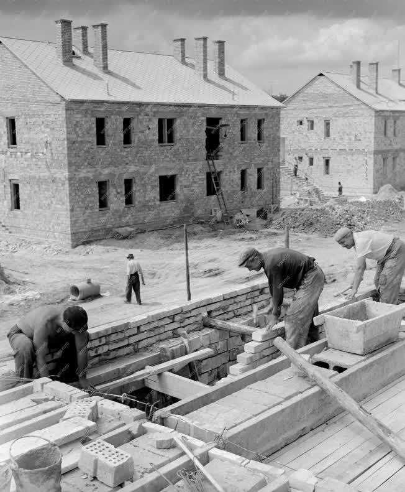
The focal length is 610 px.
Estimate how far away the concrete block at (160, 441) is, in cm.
515.2
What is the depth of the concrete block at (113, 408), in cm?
596.9
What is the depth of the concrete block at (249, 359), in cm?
849.2
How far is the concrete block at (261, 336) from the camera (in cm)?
864.1
